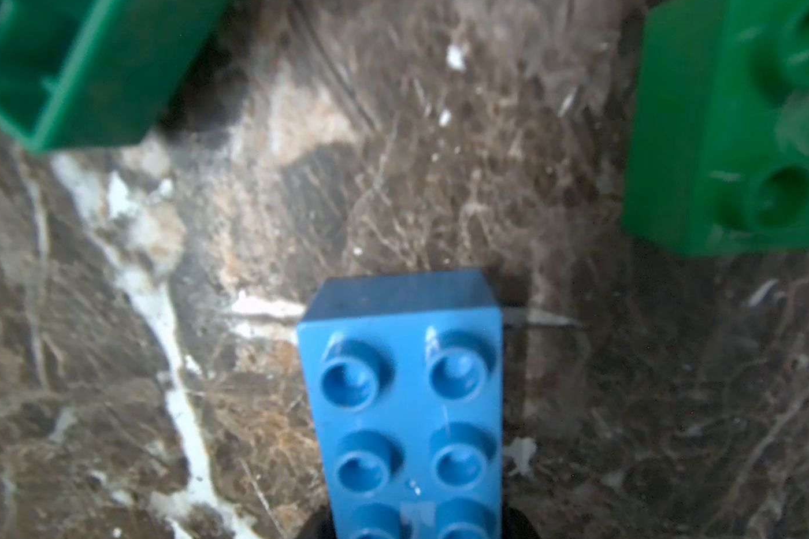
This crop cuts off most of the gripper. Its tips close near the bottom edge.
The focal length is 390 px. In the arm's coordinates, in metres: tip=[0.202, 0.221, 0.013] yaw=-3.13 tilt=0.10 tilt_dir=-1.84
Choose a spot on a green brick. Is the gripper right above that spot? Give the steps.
Green brick: pixel (45, 34)
Spot straight below the gripper: (414, 525)
Offset right in the picture: about -0.050 m
Offset up in the picture: about 0.094 m
Picture right, in the arm's axes = (cos(yaw), sin(yaw)) = (cos(-3.13), sin(-3.13)) = (-1.000, -0.012)
Picture up, in the arm's axes = (-sin(yaw), cos(yaw)) = (0.012, -1.000)
Move = offset right * picture right + offset up * picture up = -0.050 * (-1.000, -0.012) + 0.094 * (0.012, -1.000) = (0.051, -0.093) m
New position = tip + move = (0.202, 0.221) + (0.051, -0.093) = (0.253, 0.128) m
Distance to move = sqrt(0.051^2 + (-0.093)^2) = 0.106 m
Lined up (within 0.02 m)? 0.106 >= 0.02, so no
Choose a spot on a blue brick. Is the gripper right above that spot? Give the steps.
Blue brick: pixel (400, 340)
Spot straight below the gripper: (414, 525)
Offset right in the picture: about -0.003 m
Offset up in the picture: about 0.054 m
Picture right, in the arm's axes = (cos(yaw), sin(yaw)) = (cos(-3.13), sin(-3.13)) = (-1.000, -0.012)
Picture up, in the arm's axes = (-sin(yaw), cos(yaw)) = (0.012, -1.000)
Move = offset right * picture right + offset up * picture up = -0.003 * (-1.000, -0.012) + 0.054 * (0.012, -1.000) = (0.004, -0.054) m
New position = tip + move = (0.202, 0.221) + (0.004, -0.054) = (0.206, 0.167) m
Distance to move = sqrt(0.004^2 + (-0.054)^2) = 0.054 m
Lined up (within 0.02 m)? 0.054 >= 0.02, so no
